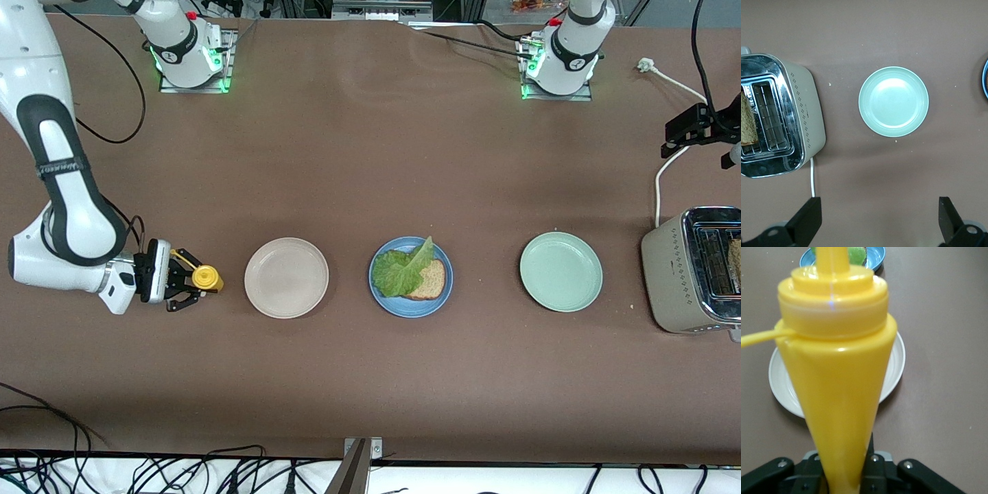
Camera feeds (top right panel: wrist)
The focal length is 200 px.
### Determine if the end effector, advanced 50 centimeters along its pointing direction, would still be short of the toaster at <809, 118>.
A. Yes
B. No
B

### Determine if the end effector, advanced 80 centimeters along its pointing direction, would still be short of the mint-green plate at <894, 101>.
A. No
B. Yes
A

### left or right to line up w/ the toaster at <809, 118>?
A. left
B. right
A

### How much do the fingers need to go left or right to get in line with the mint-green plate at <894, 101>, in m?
Right: 0.011 meters.

